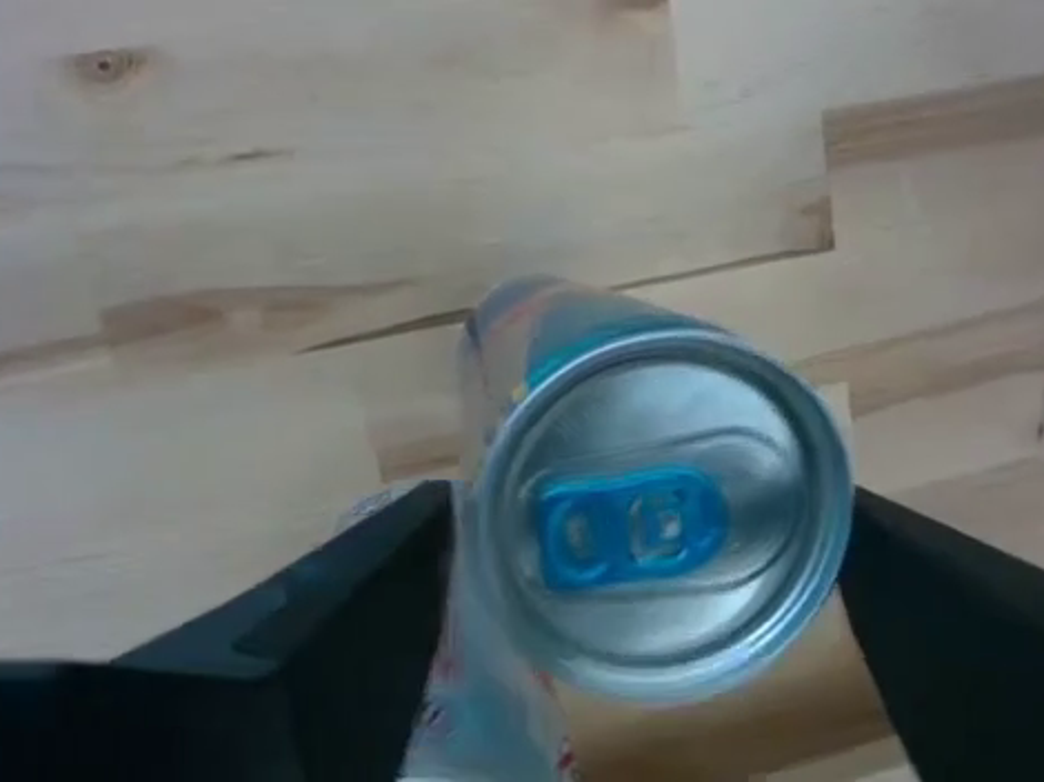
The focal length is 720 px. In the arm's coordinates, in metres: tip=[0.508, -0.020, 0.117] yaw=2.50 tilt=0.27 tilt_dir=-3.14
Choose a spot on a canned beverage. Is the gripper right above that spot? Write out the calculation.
Canned beverage: at (656, 518)
Going straight down, the gripper lands at: (643, 513)
Error right in the image ≈ -0.003 m
Error up in the image ≈ 0.006 m
Image right, in the arm's axes = (cos(yaw), sin(yaw)) = (cos(2.50), sin(2.50)) = (-0.801, 0.598)
Image up, in the arm's axes = (-sin(yaw), cos(yaw)) = (-0.598, -0.801)
Move = error right · image right + error up · image up = -0.003 · (-0.801, 0.598) + 0.006 · (-0.598, -0.801) = (-0.001, -0.007) m
New position = tip + move = (0.508, -0.020) + (-0.001, -0.007) = (0.507, -0.027) m
Distance to move = √((-0.001)² + (-0.007)²) = 0.007 m
Lined up (within 0.02 m)? 0.007 < 0.02, so yes
